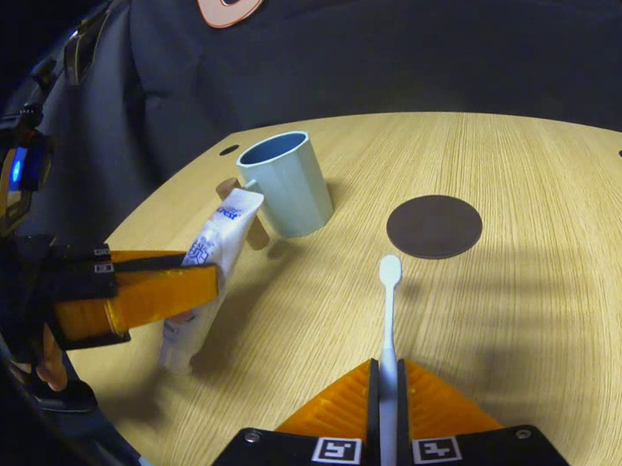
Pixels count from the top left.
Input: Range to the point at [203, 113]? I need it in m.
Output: Roughly 0.669 metres from the viewpoint.
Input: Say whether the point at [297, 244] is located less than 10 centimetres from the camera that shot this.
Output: no
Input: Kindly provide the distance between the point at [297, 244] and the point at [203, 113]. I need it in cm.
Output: Around 62.0 centimetres, point to point.
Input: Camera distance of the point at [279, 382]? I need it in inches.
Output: I'd say 6.8 inches.
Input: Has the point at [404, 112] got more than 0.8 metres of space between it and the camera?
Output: no
